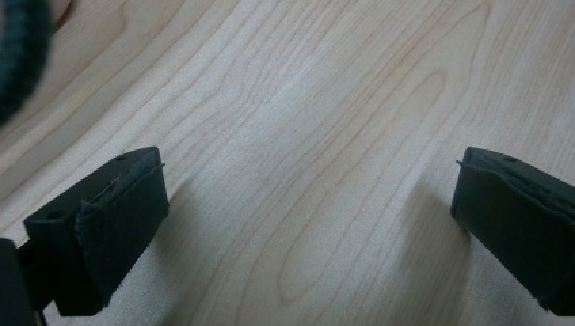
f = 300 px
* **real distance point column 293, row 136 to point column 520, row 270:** 7.4 cm
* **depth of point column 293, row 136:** 10.7 cm
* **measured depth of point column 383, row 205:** 9.8 cm
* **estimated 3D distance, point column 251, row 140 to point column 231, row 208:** 2.6 cm
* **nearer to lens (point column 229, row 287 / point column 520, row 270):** Point column 520, row 270
